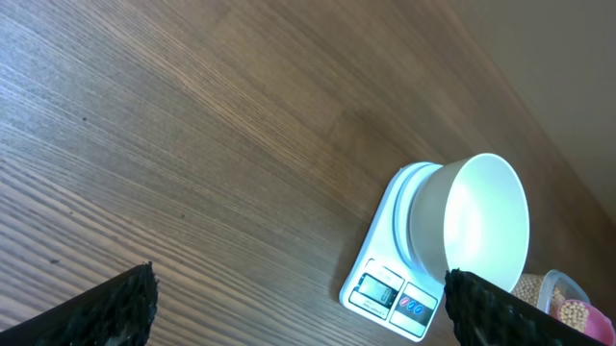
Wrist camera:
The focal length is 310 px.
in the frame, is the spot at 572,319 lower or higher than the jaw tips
Lower.

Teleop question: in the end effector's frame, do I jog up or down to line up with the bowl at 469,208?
down

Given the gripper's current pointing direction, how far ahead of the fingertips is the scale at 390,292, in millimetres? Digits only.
204

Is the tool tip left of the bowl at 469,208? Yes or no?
Yes.

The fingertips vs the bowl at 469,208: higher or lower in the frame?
Lower.

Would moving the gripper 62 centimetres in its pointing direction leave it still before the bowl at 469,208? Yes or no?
No.

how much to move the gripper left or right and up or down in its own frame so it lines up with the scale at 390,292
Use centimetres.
right: 9.9; down: 22.2

